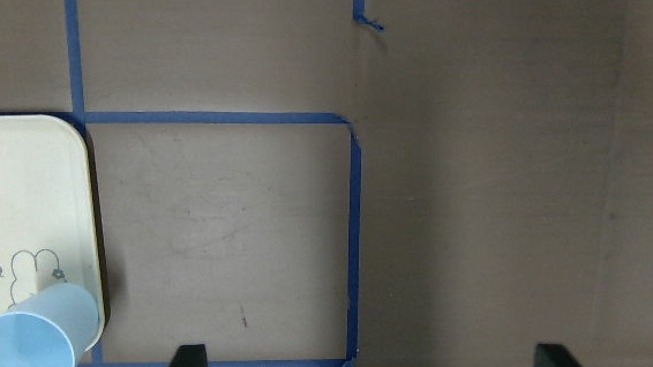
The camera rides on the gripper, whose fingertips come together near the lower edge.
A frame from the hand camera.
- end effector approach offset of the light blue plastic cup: 11.3 in.
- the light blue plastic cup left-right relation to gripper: Left.
